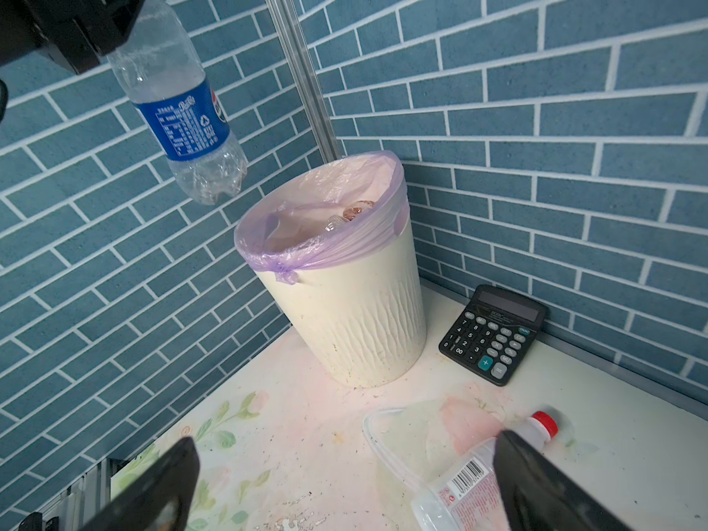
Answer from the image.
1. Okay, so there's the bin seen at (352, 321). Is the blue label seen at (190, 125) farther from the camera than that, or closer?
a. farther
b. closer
b
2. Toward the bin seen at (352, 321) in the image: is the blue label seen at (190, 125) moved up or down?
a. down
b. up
a
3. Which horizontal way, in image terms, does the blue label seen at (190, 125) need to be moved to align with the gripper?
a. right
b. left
a
